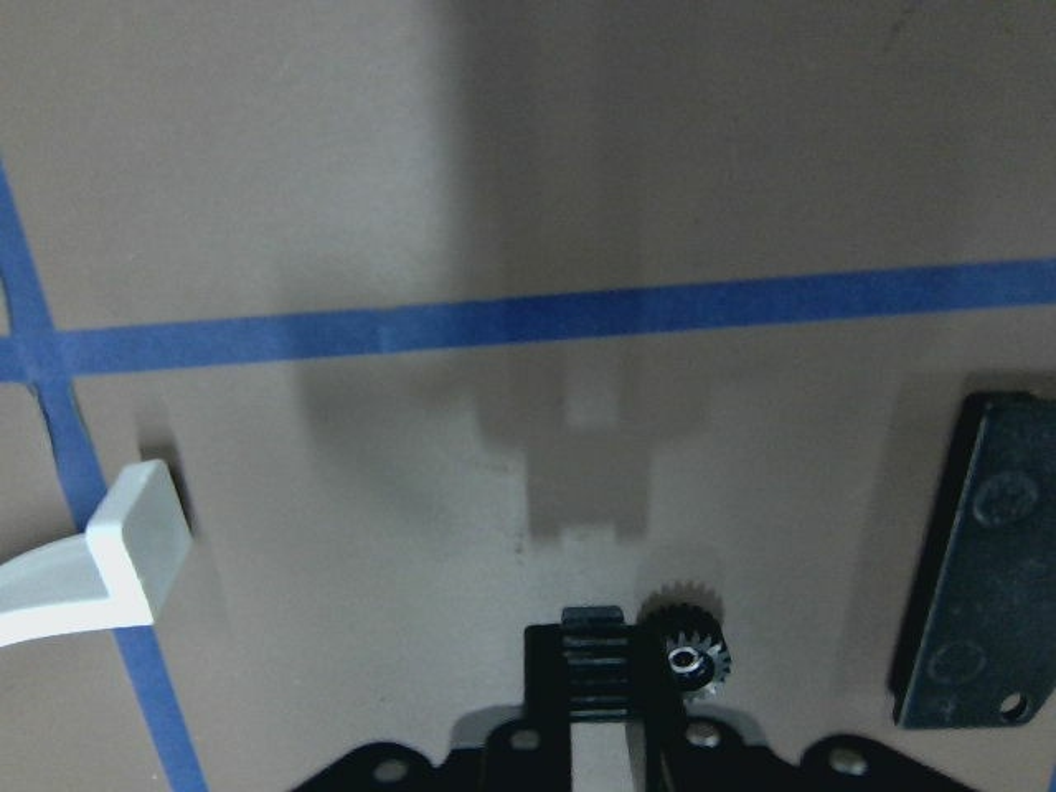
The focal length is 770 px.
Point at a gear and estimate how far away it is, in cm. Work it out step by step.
Location: (690, 634)
Opposite edges: (670, 606), (717, 688)
Span in pixels = √((717 - 670)² + (688 - 606)²) = 95 px
Real span ≈ 2.3 cm
Distance = focal length × real span / span in pixels = 770 × 2.3 / 95 = 18.6 cm
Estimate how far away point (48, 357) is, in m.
0.16
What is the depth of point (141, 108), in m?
0.14
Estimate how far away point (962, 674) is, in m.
0.19
